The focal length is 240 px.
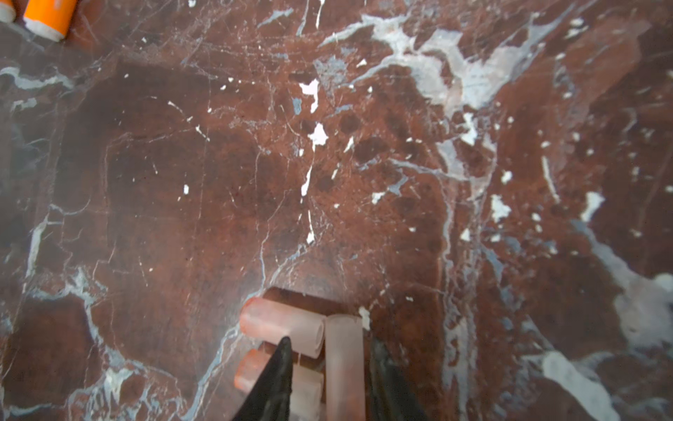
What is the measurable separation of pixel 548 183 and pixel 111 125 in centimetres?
24.6

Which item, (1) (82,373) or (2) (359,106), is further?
(1) (82,373)

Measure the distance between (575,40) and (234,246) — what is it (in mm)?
166

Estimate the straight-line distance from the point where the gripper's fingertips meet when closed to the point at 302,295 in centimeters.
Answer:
2.4

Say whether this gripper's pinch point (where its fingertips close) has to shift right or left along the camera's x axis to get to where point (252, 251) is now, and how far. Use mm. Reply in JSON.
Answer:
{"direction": "left", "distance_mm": 37}

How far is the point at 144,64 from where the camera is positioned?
0.159 meters

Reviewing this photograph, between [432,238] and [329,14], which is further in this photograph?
[329,14]

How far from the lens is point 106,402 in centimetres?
13.8

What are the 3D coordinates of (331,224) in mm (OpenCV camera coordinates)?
(2, 5, 110)

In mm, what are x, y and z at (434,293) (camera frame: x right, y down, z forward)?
(43, 30, 95)

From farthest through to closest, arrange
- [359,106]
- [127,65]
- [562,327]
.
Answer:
[127,65] > [359,106] > [562,327]

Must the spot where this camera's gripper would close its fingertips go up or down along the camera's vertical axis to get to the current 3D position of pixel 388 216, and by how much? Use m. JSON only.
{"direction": "up", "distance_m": 0.049}

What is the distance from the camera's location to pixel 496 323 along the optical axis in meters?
0.088

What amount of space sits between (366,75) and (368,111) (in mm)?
17

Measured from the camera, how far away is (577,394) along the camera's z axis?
0.261 ft

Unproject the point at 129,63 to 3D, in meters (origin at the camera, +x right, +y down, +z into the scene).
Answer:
(-0.137, -0.096, 0.163)

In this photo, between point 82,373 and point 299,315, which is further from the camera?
point 82,373

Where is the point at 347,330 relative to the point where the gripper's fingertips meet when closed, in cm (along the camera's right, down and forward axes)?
(0.9, -0.5, 0.3)

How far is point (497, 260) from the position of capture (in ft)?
0.295

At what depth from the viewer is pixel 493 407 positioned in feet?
0.281

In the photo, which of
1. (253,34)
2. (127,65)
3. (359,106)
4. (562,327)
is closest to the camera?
(562,327)

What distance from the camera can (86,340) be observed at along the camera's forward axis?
0.148m

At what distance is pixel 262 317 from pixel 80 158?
17.8cm

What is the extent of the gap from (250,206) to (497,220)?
0.363 feet

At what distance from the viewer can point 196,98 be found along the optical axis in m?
0.142

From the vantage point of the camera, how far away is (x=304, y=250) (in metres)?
0.113

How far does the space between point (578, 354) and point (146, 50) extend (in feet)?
0.874
